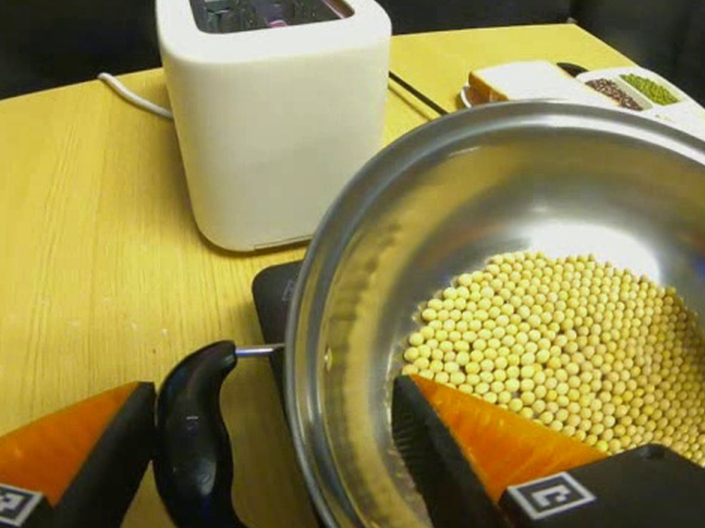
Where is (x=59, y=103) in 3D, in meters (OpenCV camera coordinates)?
(-0.316, -0.186, 0.427)

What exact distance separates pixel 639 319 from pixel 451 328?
10.7 centimetres

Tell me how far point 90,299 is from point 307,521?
20.8 centimetres

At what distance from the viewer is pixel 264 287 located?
239 millimetres

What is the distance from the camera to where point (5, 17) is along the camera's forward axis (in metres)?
0.41

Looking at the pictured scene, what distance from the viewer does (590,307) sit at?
22.7 centimetres

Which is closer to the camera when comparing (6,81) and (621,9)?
(6,81)

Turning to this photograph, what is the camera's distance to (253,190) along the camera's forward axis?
0.27 meters

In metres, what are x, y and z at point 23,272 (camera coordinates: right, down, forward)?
(-0.233, 0.019, 0.292)

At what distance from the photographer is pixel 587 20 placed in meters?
0.79

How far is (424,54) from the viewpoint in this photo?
1.602ft

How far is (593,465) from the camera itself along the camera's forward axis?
89 millimetres

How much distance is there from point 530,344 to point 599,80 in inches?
15.83

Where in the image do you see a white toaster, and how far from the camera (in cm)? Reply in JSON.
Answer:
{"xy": [273, 94], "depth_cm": 21.7}

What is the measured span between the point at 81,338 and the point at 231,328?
0.10 meters

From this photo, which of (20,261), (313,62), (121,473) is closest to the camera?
(121,473)

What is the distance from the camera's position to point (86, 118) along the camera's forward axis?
0.41m

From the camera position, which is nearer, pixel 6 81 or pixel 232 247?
pixel 232 247

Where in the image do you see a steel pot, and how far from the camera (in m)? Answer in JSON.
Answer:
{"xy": [584, 222], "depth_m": 0.247}
